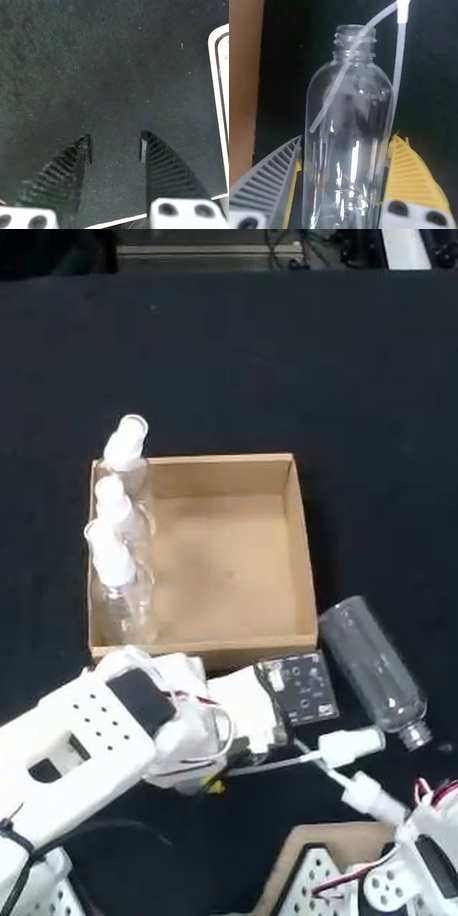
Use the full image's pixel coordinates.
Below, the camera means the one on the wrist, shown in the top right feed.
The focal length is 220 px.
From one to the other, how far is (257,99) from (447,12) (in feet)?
0.411

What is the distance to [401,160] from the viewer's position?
10.9 cm

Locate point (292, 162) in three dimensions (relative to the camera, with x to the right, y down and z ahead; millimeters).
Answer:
(-25, 24, 107)

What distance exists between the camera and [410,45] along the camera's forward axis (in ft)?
0.422

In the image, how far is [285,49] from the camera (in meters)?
0.135

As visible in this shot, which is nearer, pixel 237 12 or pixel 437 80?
pixel 237 12

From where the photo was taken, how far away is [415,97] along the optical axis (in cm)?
13.5

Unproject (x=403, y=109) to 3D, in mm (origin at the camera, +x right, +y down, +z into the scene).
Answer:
(37, -3, 136)

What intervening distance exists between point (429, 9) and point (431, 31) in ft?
0.039

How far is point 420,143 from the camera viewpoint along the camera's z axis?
0.140 m

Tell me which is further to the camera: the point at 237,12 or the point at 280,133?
the point at 280,133

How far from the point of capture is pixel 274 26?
13.2 cm

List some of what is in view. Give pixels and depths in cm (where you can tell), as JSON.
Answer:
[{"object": "clear bottle", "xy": [348, 109]}, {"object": "thin white tube", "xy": [398, 71], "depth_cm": 13.2}]

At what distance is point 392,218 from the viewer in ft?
0.242

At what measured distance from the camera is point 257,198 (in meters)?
0.083

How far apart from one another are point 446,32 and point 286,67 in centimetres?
9.7

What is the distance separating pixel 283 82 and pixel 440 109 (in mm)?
99
